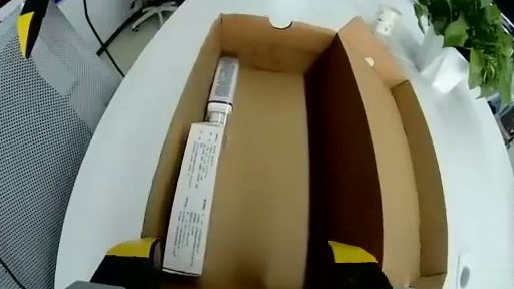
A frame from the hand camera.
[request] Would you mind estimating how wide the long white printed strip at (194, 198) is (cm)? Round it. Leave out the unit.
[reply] 3
